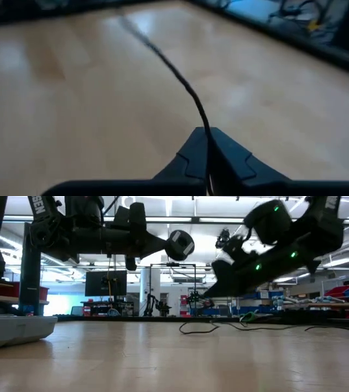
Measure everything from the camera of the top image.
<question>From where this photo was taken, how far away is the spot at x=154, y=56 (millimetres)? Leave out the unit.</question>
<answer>338</answer>
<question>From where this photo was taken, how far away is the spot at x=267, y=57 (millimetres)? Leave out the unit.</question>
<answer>339</answer>
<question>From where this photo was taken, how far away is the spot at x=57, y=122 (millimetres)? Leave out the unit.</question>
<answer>227</answer>
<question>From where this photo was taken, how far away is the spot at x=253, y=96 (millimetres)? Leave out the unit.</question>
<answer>260</answer>
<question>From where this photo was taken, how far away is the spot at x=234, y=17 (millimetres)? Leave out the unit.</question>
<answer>457</answer>
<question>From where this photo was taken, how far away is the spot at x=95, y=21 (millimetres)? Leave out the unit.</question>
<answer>457</answer>
